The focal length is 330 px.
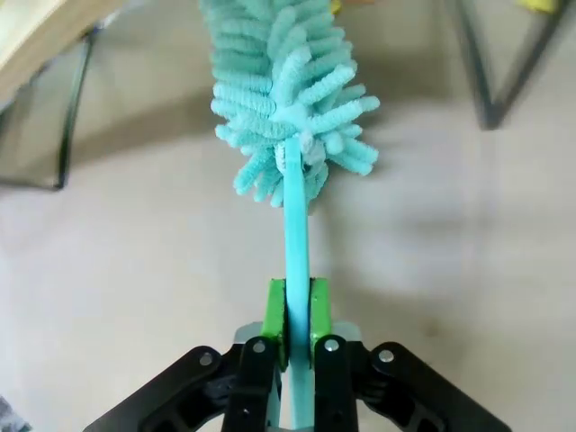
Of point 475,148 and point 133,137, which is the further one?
point 133,137

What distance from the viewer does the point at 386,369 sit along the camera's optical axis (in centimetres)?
8.9

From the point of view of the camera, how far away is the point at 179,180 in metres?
0.24

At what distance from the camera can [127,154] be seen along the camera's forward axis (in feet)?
0.86

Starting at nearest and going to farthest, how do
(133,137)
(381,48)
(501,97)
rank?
1. (501,97)
2. (381,48)
3. (133,137)

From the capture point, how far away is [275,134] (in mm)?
147

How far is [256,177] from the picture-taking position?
168mm

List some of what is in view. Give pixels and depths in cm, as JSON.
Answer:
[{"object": "duster handle", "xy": [297, 244], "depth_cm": 13.3}]

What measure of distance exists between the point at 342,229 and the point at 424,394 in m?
0.12

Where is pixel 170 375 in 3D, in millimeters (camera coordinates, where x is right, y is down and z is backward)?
(-36, 47, -88)

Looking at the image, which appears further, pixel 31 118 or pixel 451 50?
pixel 31 118

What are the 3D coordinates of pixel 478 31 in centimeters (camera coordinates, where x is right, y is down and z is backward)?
(12.4, -12.3, -15.9)

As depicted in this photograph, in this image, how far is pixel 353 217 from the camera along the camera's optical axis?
0.617ft

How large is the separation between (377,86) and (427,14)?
0.221 ft

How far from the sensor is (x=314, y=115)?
5.71 inches

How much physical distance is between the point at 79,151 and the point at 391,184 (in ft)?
1.01

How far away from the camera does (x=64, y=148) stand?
0.31 metres

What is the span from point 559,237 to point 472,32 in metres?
0.14
